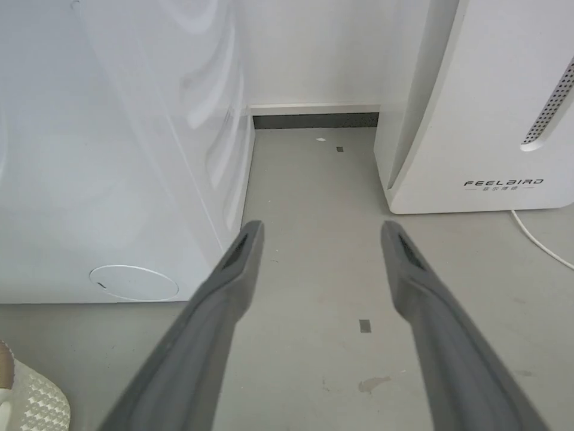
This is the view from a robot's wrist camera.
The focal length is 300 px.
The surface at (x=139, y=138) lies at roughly 242 mm from the camera.
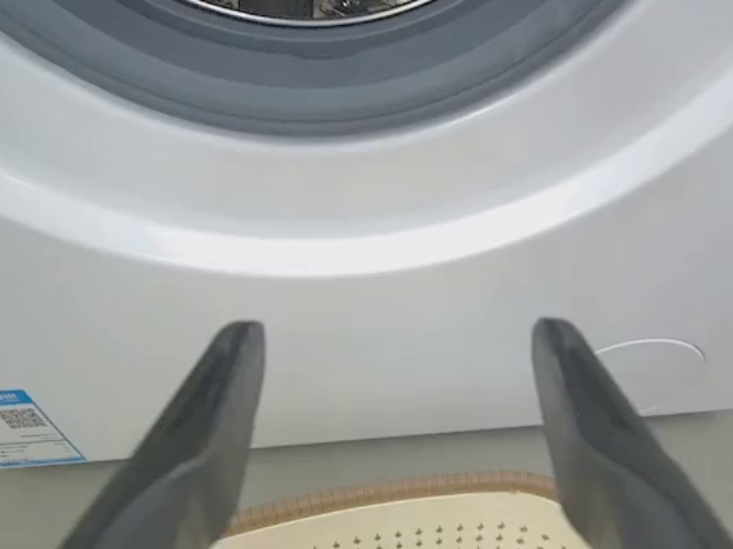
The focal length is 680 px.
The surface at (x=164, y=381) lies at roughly 460 mm from the camera.
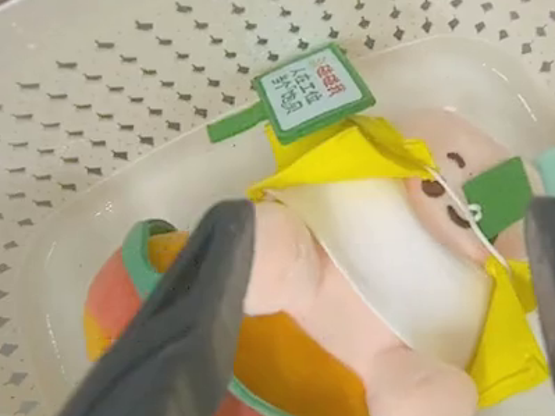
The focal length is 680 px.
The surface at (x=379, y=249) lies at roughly 224 mm from the camera.
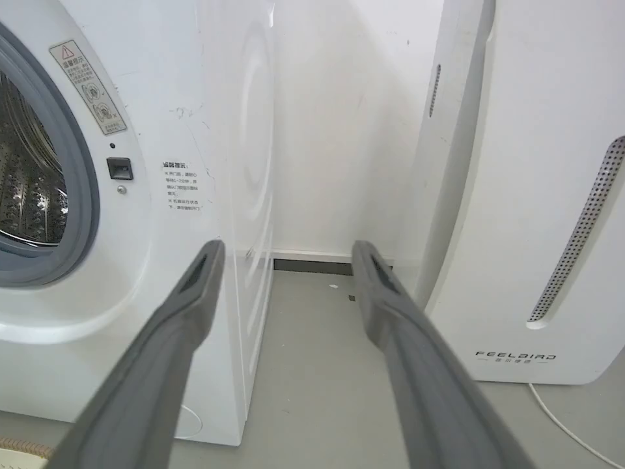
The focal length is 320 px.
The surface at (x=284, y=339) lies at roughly 748 mm from the camera.
